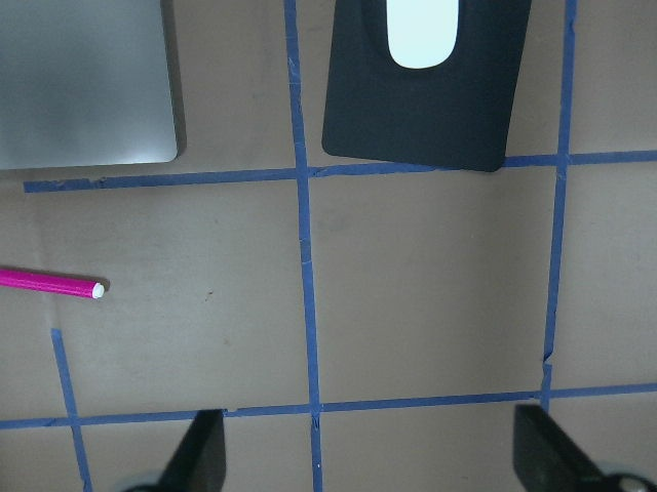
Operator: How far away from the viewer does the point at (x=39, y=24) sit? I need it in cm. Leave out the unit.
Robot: 39
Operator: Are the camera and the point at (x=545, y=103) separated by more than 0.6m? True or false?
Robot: False
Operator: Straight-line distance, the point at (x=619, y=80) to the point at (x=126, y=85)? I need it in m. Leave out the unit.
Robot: 0.43
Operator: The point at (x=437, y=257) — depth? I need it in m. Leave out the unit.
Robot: 0.45
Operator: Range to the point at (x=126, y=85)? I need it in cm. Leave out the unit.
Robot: 40
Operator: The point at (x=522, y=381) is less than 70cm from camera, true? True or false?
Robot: True
